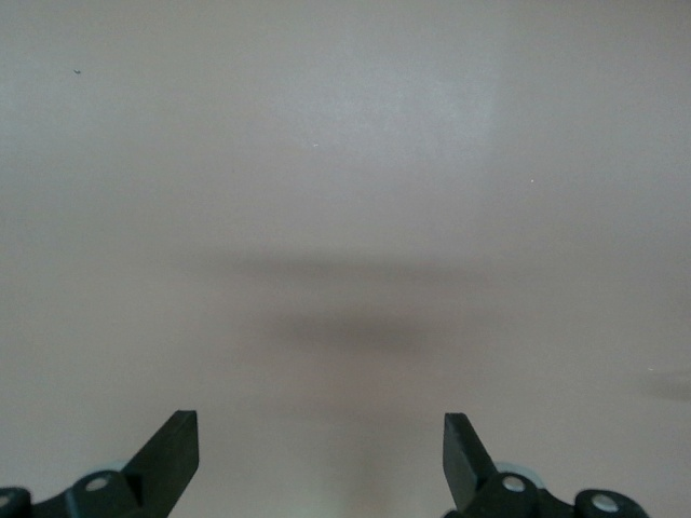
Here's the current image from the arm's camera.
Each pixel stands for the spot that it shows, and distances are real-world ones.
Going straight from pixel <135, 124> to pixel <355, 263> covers 34 centimetres.
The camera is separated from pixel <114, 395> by 63 centimetres.
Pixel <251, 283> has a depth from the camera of 57 centimetres.
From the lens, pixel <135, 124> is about 54 centimetres away.
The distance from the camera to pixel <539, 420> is 59 centimetres.
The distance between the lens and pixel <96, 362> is 62 centimetres.
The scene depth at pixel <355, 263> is 56 centimetres.
